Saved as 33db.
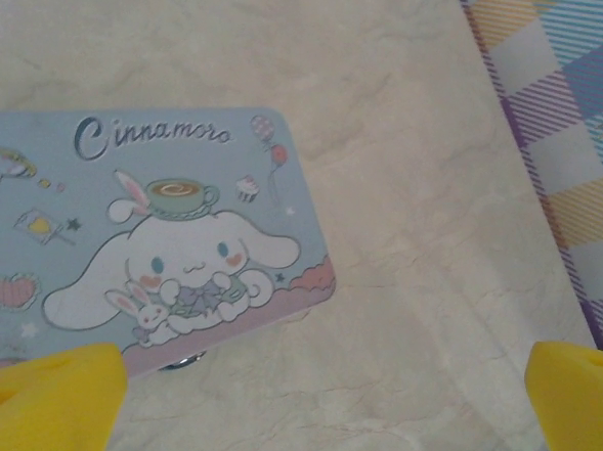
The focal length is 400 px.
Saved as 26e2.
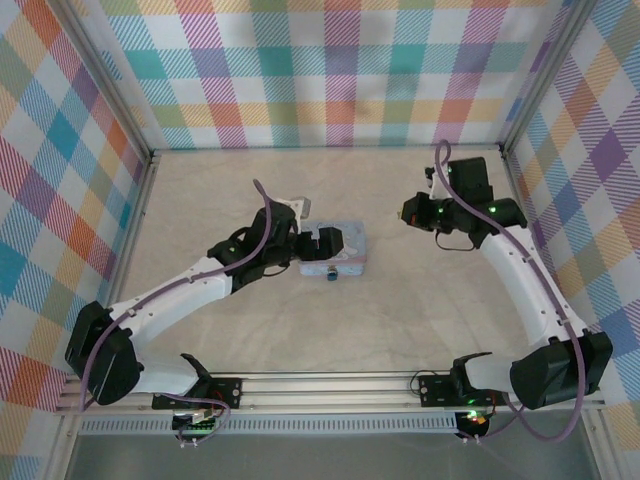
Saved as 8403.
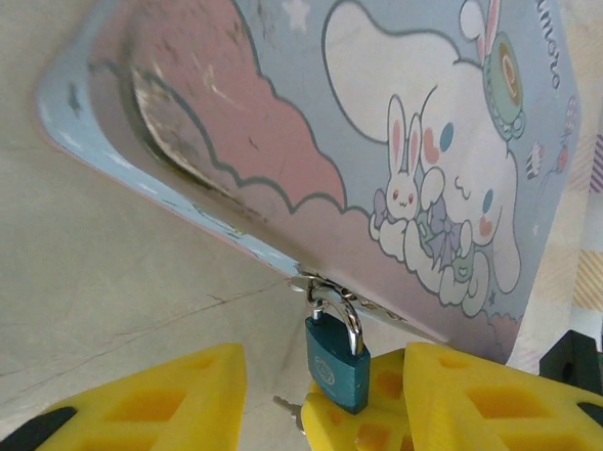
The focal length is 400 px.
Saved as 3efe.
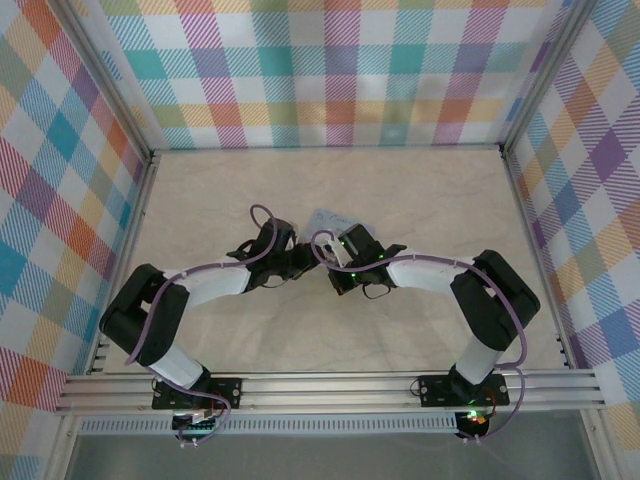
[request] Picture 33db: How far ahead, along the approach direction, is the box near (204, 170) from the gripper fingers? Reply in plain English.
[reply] Depth-wise, along the approach, the box near (204, 170) lies in front of the fingers by 5.6 inches.
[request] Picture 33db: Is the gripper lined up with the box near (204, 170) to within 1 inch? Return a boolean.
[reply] False
